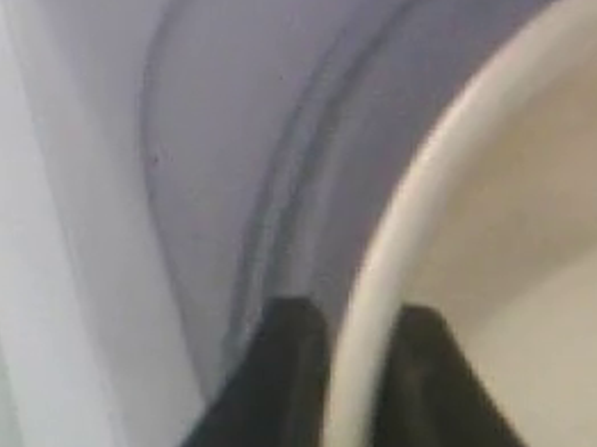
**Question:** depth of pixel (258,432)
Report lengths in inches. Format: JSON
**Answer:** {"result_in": 3.6}

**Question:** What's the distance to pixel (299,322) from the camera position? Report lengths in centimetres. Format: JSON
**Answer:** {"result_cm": 11.2}

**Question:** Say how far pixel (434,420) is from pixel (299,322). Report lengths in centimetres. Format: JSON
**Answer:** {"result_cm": 2.2}

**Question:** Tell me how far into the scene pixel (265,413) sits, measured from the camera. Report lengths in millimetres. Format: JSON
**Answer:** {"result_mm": 94}

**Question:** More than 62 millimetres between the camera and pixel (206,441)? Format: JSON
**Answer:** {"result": true}

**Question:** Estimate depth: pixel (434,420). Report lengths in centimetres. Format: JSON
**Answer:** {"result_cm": 9.3}

